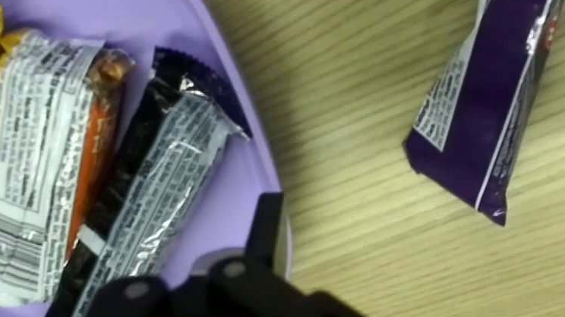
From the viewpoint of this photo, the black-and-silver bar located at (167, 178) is 216 mm away.
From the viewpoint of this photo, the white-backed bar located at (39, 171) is 215 mm away.
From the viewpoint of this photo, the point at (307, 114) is 221 mm away.
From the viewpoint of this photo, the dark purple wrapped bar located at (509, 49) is 175 mm away.
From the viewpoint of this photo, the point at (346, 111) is 218 mm away.
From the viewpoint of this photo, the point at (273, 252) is 130 mm away.
